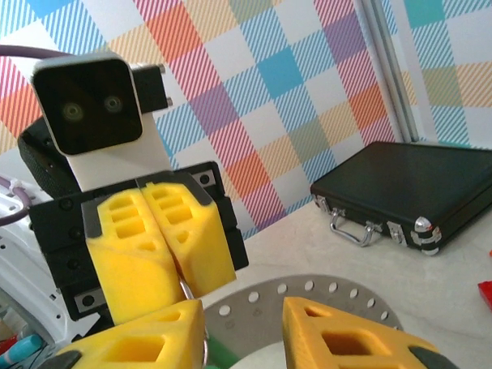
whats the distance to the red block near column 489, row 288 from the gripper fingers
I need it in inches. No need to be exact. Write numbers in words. Sixteen inches
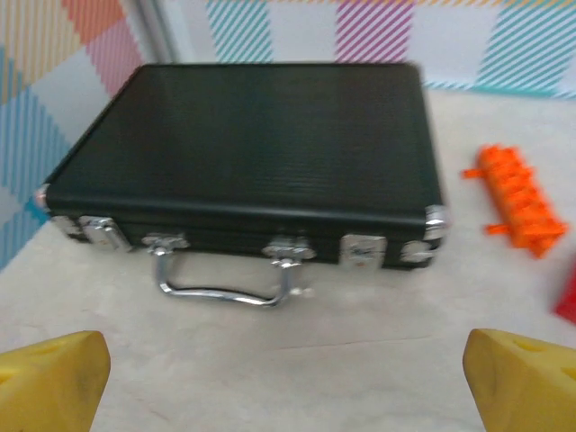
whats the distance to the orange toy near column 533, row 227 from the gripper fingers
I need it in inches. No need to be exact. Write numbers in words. Ten inches
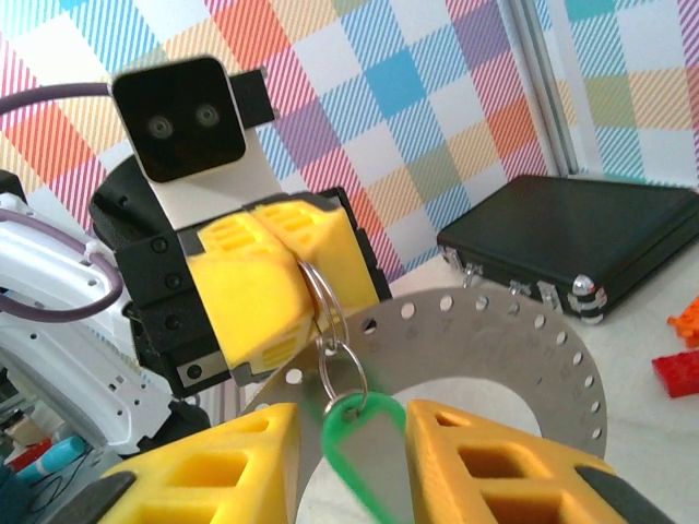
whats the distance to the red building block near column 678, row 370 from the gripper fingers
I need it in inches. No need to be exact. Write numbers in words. Sixteen inches
